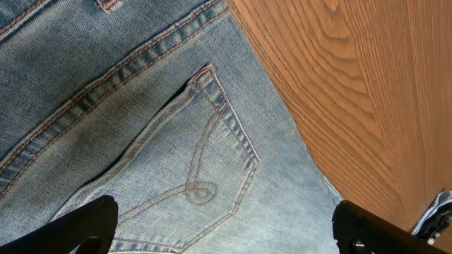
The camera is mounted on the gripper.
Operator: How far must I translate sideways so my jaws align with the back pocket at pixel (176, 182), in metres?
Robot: 0.041 metres left, more or less.
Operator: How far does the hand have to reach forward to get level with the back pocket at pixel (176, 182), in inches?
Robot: The back pocket at pixel (176, 182): 3.2 inches.
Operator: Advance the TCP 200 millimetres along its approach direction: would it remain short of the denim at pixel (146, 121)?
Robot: No.
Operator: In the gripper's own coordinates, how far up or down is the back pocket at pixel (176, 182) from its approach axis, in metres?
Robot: Go 0.053 metres down.
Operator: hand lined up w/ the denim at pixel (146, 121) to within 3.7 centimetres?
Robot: No.
